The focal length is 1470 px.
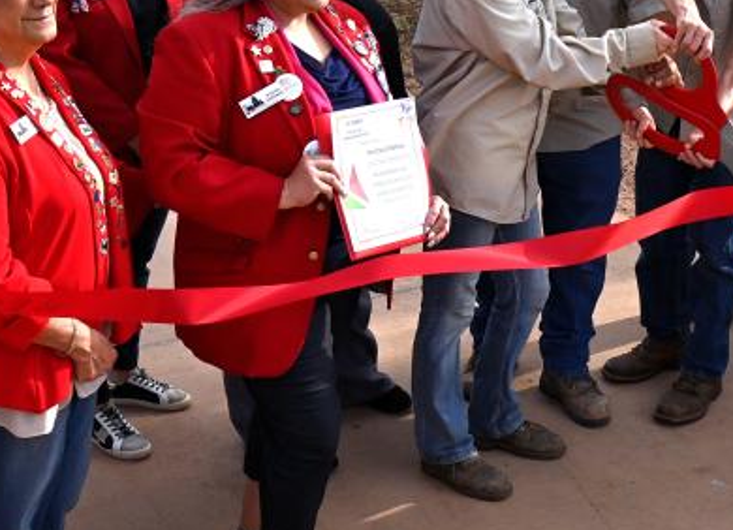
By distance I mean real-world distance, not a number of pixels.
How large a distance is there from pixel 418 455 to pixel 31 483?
1.56m

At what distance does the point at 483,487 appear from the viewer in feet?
14.0

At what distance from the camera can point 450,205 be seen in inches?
158

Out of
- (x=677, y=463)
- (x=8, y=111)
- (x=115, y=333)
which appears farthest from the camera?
(x=677, y=463)

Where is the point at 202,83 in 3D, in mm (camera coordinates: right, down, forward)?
(-365, -404, 3265)

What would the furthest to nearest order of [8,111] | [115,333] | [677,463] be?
[677,463] → [115,333] → [8,111]

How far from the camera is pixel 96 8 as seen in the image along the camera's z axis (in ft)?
13.3

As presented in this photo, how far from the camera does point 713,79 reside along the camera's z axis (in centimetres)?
425

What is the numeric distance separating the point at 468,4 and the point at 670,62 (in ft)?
2.18

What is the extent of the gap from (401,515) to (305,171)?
1336 mm

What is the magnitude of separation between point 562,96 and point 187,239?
54.7 inches

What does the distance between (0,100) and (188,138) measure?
456 millimetres

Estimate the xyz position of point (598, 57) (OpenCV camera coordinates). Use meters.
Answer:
(0.62, -0.56, 3.87)

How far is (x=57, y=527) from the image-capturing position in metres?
3.45

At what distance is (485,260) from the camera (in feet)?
12.3

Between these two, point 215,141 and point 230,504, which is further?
point 230,504

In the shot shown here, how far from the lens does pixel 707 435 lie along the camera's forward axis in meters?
4.65

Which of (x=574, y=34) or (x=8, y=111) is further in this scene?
(x=574, y=34)

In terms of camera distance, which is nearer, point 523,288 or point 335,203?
point 335,203

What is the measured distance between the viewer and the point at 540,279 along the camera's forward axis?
4.25m

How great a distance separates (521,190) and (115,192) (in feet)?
4.16

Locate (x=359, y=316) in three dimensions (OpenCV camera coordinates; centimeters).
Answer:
(-2, 16, 470)

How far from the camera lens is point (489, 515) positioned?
13.8 ft
